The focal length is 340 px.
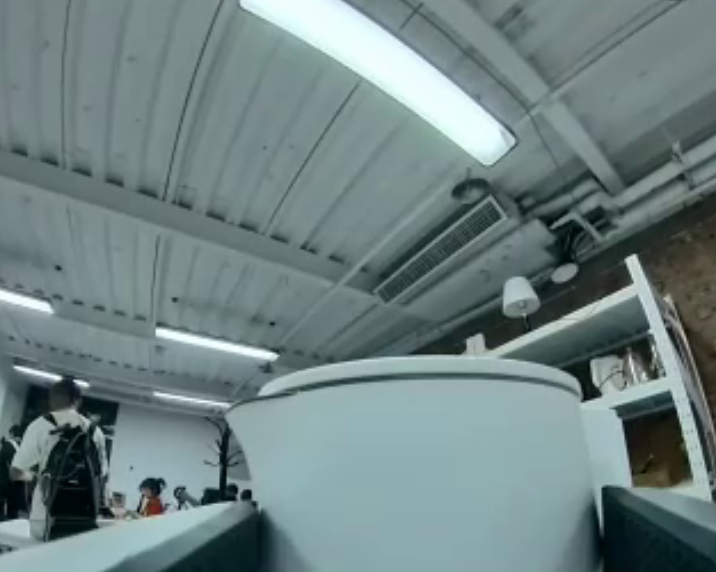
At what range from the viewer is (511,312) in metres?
1.86

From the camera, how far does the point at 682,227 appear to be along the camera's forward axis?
1547mm

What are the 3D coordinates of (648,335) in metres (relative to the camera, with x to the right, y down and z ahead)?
(1.638, 0.236, 1.529)

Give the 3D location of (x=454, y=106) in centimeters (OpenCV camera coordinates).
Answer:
(36.6, -74.5, 132.5)

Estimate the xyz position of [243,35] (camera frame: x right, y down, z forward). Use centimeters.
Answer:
(-56.5, -117.7, 148.8)

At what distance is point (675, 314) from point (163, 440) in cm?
659.1

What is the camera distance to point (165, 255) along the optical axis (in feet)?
9.42

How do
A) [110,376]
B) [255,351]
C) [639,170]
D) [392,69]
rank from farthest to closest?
[110,376] → [255,351] → [639,170] → [392,69]

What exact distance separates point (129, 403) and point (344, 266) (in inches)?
188.18

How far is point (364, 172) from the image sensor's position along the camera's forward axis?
2154 millimetres

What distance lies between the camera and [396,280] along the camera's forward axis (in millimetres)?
2649

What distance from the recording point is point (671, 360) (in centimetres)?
96.6

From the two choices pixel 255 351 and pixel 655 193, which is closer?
pixel 655 193

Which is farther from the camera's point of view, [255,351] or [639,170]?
[255,351]

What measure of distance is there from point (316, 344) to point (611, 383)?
3469 millimetres

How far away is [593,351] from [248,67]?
8.160 feet

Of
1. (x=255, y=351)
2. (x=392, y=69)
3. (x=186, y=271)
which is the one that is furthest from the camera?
(x=255, y=351)

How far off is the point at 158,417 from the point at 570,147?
21.192ft

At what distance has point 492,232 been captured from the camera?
7.049ft

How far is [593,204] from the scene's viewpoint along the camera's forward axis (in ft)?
5.68

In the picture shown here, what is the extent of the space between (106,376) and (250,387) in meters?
2.23

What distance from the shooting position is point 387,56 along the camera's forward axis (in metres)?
1.18

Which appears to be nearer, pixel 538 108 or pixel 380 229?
pixel 538 108
